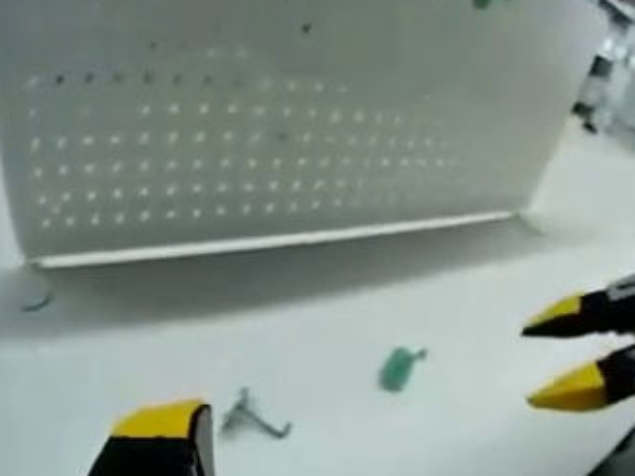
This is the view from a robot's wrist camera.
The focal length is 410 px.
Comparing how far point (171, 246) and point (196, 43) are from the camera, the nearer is point (196, 43).
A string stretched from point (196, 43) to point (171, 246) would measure 20 centimetres.
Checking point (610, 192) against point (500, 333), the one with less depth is point (500, 333).
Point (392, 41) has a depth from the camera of 36 centimetres.
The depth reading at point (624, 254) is 60 centimetres.
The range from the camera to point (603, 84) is 333 centimetres.
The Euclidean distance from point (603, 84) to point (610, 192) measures 359 centimetres.
